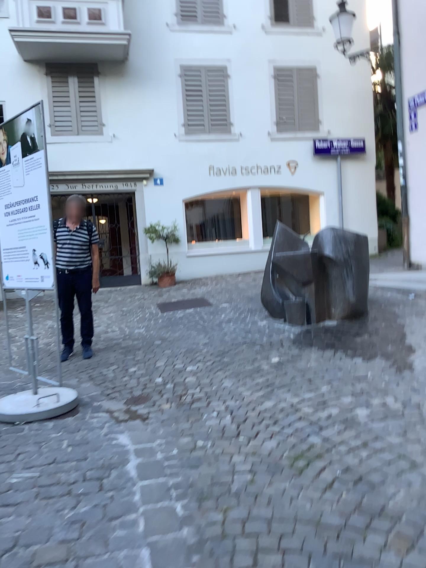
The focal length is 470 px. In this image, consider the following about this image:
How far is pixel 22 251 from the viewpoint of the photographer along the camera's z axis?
3818mm

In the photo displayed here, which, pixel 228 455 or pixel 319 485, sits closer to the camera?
pixel 319 485

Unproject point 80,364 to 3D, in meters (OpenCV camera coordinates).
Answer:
(-1.36, 0.89, 4.85)

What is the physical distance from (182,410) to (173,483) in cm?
99

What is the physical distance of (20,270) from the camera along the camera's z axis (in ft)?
12.4

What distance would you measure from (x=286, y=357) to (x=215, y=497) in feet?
7.12

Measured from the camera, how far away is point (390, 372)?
3.64m

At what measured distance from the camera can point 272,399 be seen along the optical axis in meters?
3.38

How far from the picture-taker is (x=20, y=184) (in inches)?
147

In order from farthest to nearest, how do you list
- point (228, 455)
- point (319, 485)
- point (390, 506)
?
1. point (228, 455)
2. point (319, 485)
3. point (390, 506)

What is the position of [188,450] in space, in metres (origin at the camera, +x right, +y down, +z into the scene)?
(-0.14, 1.02, 2.78)

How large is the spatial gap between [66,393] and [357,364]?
7.79 ft

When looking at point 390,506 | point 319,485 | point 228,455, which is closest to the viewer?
point 390,506

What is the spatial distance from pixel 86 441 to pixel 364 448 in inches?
66.3

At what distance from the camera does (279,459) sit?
2553mm

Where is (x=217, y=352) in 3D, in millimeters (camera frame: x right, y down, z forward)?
(54, 747, 4680)

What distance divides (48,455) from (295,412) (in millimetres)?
1569

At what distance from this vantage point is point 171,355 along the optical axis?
190 inches

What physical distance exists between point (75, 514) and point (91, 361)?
2817 millimetres

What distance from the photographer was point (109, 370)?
4.57 m

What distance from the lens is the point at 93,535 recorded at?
2023 millimetres
